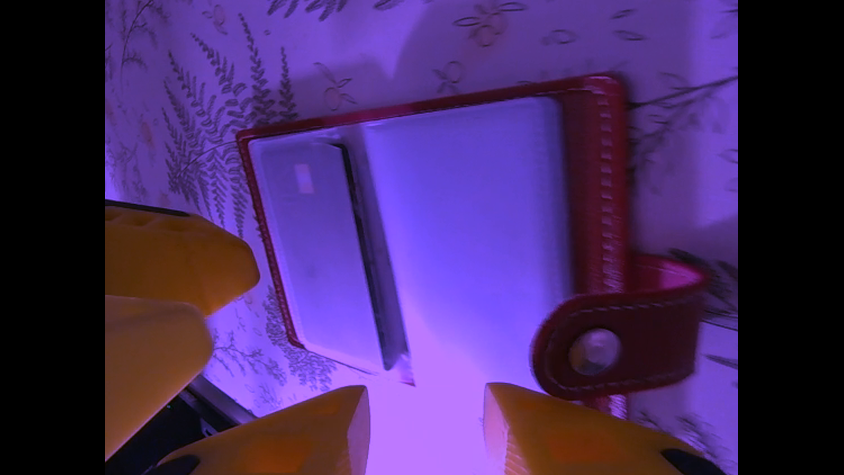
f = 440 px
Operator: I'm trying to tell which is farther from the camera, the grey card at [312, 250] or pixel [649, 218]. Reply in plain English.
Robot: I'd go with the grey card at [312, 250].
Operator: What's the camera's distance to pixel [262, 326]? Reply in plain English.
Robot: Estimated at 9.8 inches.
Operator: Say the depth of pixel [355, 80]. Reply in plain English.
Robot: About 5.6 inches.
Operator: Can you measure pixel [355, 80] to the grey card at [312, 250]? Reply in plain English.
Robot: approx 2.6 inches
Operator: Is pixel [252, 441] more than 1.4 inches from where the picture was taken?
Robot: yes
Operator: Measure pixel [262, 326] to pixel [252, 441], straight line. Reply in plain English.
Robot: I get 7.6 inches.
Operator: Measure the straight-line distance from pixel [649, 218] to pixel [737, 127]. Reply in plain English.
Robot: Roughly 1.0 inches.
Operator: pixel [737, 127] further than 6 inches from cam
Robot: no
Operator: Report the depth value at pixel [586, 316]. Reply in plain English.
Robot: About 3.3 inches from the camera.
